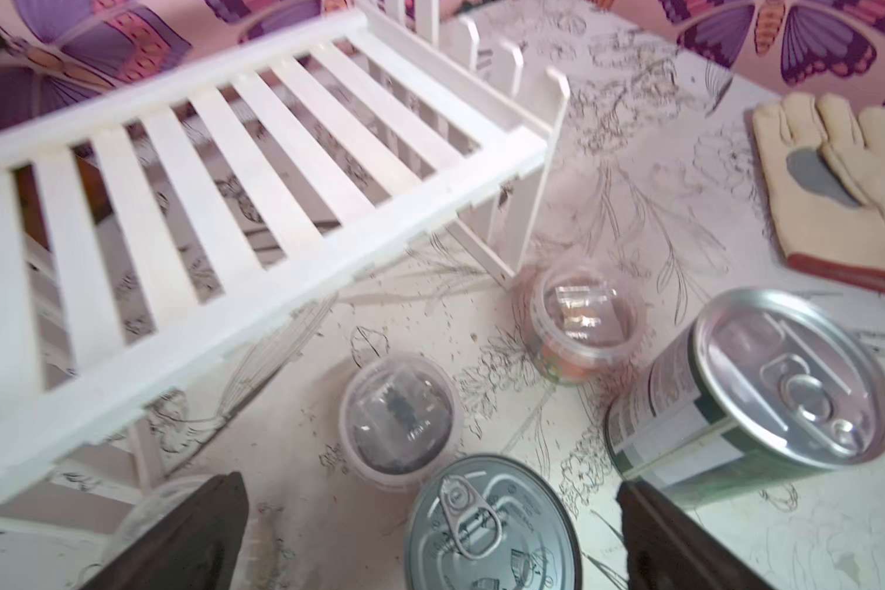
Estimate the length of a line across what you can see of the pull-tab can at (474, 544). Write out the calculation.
True size ≈ 7.3 cm
Opposite edges: (404, 544), (578, 544)
Size in pixels = 578 - 404 = 174 px
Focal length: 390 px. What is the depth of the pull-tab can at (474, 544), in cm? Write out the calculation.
Distance from the camera = focal length * true size / size in pixels = 390 * 7.3 / 174 = 16.4 cm
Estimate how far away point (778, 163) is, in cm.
39.3
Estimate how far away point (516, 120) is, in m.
0.223
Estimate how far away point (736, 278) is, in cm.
33.4
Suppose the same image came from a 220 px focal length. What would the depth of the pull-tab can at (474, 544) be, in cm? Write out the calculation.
Distance from the camera = focal length * true size / size in pixels = 220 * 7.3 / 174 = 9.2 cm
